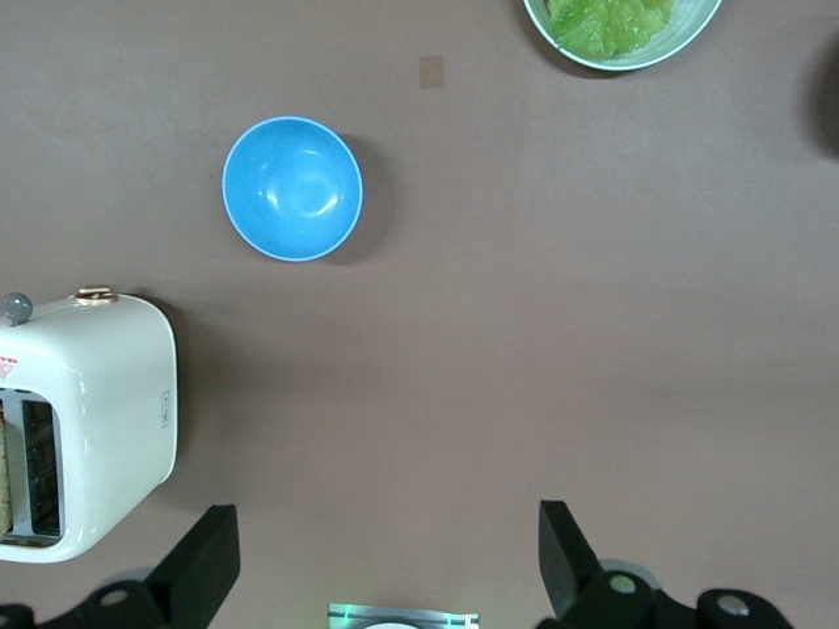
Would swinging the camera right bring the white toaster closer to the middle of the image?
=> No.
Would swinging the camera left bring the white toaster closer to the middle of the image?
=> Yes.
